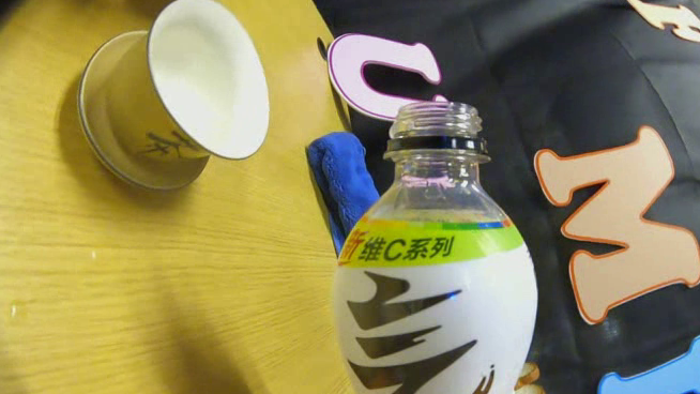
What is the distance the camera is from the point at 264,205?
309 millimetres

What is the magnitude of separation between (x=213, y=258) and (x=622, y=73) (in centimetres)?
93.2

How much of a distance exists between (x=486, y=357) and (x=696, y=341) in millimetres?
750

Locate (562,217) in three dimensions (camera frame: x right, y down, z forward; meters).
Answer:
(0.404, 0.035, 0.568)

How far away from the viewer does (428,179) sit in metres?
0.10

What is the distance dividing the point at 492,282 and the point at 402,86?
79.6 centimetres

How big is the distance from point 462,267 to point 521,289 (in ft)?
0.07

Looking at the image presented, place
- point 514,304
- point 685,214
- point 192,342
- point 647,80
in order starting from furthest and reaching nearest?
1. point 647,80
2. point 685,214
3. point 192,342
4. point 514,304

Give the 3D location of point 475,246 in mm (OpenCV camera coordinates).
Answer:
(31, 14, 79)

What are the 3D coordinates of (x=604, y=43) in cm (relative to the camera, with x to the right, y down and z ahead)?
(63.2, -52.3, 66.1)

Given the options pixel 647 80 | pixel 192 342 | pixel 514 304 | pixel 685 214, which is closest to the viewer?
pixel 514 304

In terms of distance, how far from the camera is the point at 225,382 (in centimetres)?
16.1

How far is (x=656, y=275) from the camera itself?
18.00 inches

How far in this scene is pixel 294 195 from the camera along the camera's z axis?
382 millimetres

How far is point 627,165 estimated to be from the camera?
534 millimetres

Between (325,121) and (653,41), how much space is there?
962 millimetres

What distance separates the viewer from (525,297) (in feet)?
0.26

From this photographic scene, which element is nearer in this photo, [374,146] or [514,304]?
[514,304]

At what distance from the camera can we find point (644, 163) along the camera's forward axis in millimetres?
520

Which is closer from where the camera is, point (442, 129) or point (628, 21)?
point (442, 129)

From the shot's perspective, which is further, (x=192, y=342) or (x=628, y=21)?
(x=628, y=21)

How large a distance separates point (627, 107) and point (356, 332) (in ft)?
2.72

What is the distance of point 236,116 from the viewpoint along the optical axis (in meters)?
0.17
